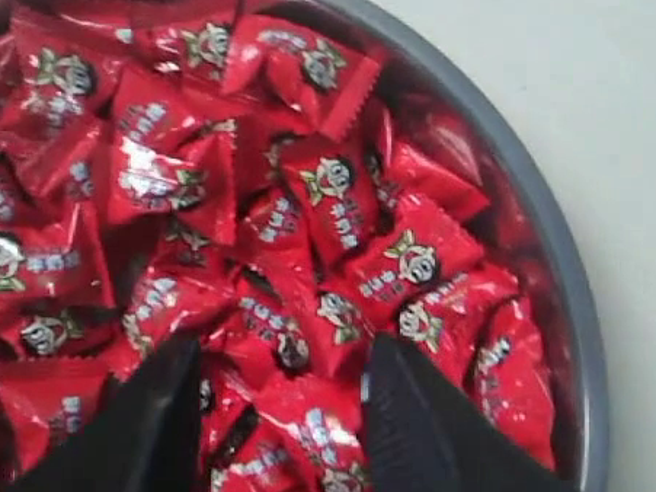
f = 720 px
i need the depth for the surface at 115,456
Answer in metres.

Somewhere near 0.080 metres.

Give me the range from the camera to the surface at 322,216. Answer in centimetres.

Roughly 20.1 centimetres from the viewpoint.

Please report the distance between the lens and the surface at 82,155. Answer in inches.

About 7.5 inches.

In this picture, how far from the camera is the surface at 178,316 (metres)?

Estimated at 0.189 metres.

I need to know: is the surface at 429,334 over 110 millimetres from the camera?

yep

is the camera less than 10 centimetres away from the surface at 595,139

nope

